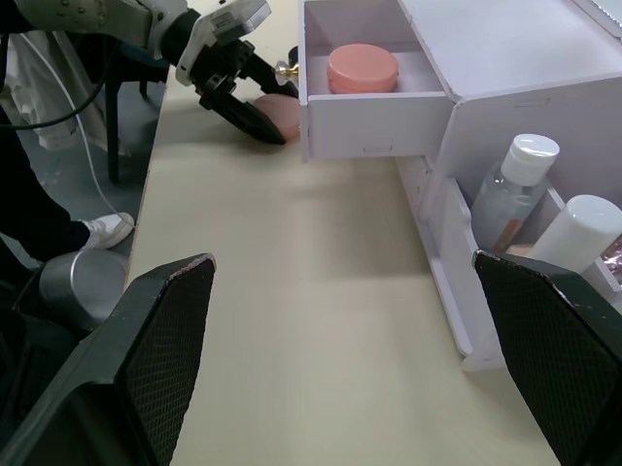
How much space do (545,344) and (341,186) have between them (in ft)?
0.894

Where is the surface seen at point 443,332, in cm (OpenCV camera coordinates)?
(8.8, 6.9, 25.8)

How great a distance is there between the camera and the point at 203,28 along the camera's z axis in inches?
12.24

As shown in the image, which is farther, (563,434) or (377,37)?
(377,37)

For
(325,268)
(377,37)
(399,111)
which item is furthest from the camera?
(377,37)

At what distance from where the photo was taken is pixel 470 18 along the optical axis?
0.900ft

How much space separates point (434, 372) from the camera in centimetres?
24.2

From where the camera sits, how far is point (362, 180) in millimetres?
343

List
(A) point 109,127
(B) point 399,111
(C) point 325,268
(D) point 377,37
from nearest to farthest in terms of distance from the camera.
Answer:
(B) point 399,111 → (C) point 325,268 → (D) point 377,37 → (A) point 109,127

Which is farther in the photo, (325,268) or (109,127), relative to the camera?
(109,127)

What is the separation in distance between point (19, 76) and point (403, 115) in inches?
46.91

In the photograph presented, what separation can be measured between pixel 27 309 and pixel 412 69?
424 mm

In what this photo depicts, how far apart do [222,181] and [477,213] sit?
8.49 inches

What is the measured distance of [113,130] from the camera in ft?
3.912

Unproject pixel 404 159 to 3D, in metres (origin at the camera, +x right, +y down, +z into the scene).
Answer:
(0.074, -0.057, 0.311)

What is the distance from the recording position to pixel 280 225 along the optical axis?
1.031 feet

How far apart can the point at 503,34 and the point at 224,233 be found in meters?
0.249

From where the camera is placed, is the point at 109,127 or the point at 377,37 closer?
the point at 377,37

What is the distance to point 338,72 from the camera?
28.1cm

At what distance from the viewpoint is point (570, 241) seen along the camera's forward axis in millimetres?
171

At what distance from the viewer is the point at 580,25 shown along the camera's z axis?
26.5 centimetres

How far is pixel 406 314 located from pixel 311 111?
0.492ft

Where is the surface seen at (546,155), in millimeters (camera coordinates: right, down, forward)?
(118, -37, 192)
